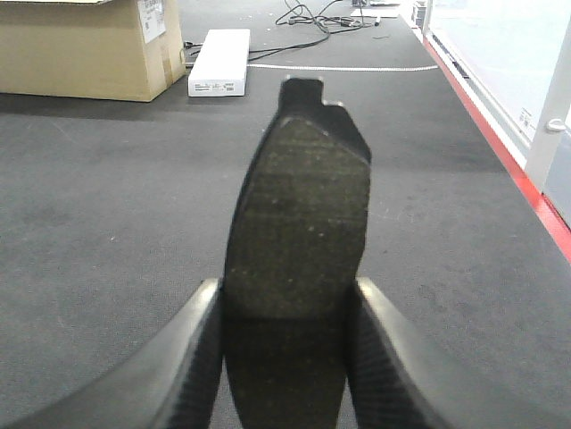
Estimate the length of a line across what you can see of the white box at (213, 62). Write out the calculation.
Actual size: about 13.6 cm
Endpoints: (195, 62), (246, 62)
Size in pixels = 246 - 195 = 51 px
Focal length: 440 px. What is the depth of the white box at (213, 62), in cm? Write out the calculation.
Distance = focal length * actual size / size in pixels = 440 * 13.6 / 51 = 117.3 cm
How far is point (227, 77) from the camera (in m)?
1.094
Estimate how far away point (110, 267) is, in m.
0.561
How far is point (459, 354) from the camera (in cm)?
44.5
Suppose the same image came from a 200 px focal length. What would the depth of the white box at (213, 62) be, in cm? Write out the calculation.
Distance = focal length * actual size / size in pixels = 200 * 13.6 / 51 = 53.3 cm
